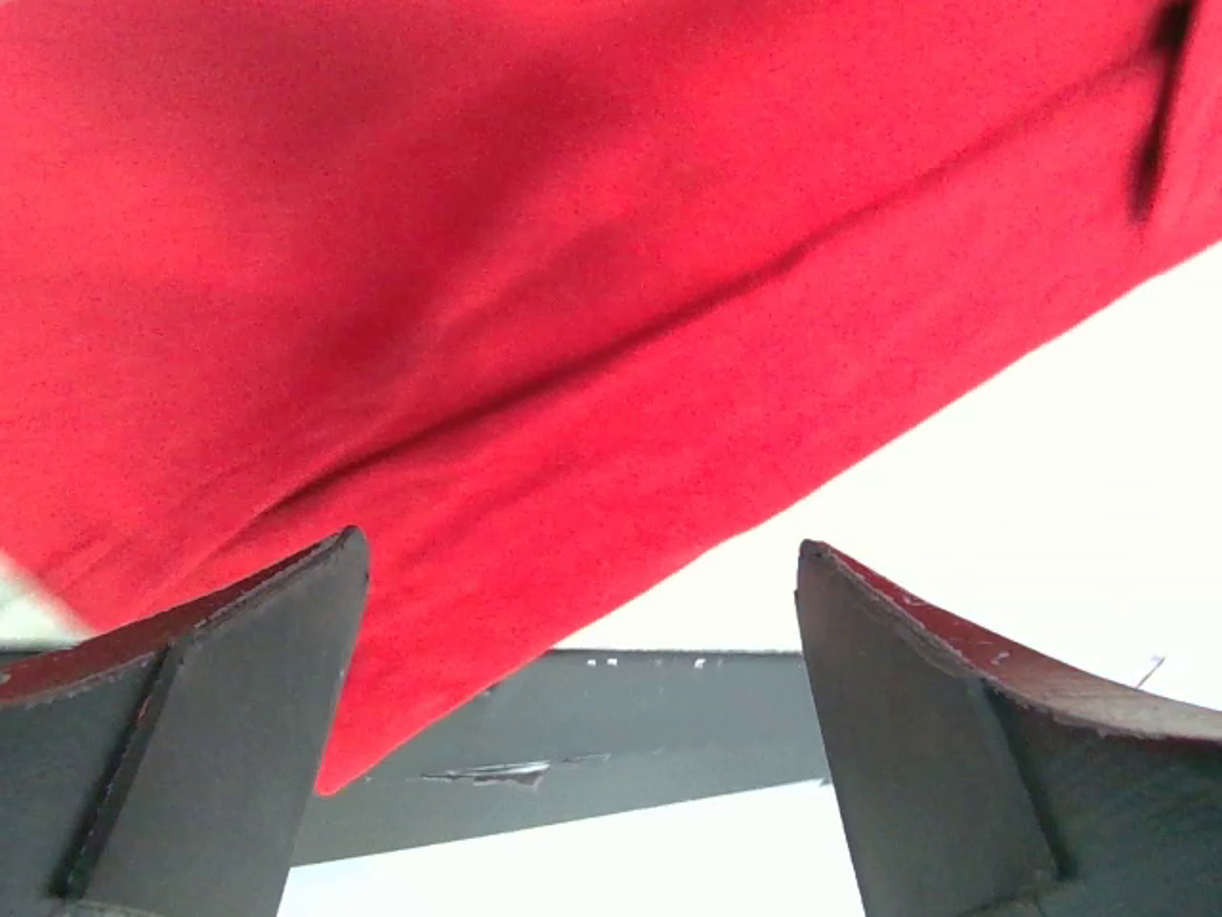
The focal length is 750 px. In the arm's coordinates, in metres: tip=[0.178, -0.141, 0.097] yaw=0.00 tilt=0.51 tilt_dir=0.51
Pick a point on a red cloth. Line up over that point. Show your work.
Red cloth: pixel (537, 291)
Spot straight below the gripper: (456, 361)
Error right in the image ≈ 0.025 m
Error up in the image ≈ 0.017 m
Image right, in the arm's axes = (cos(yaw), sin(yaw)) = (cos(0.00), sin(0.00)) = (1.000, 0.000)
Image up, in the arm's axes = (-sin(yaw), cos(yaw)) = (0.000, 1.000)
Move = error right · image right + error up · image up = 0.025 · (1.000, 0.000) + 0.017 · (0.000, 1.000) = (0.025, 0.017) m
Goal = tip + move = (0.178, -0.141) + (0.025, 0.017) = (0.203, -0.124) m
Length of the move = √(0.025² + 0.017²) = 0.030 m
Already lined up (within 0.02 m)? 0.030 ≥ 0.02, so no
